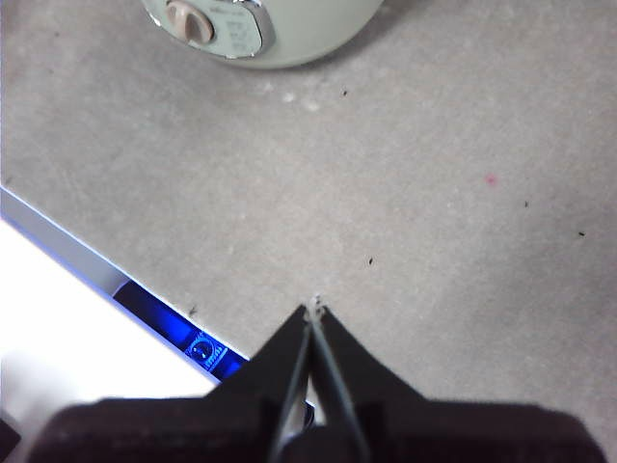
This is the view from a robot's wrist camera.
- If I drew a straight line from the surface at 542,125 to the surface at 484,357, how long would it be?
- It's about 0.217 m.
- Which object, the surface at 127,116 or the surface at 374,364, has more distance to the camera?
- My answer is the surface at 127,116.
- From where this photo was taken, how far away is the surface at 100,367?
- Roughly 0.370 m.
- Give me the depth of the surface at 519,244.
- Looks like 0.381 m.
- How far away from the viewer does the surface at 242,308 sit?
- Looks like 0.379 m.
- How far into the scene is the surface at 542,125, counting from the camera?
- The camera is 0.404 m from the surface at 542,125.
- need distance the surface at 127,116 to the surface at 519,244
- I'd say 0.381 m.
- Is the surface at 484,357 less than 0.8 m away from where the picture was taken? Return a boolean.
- True
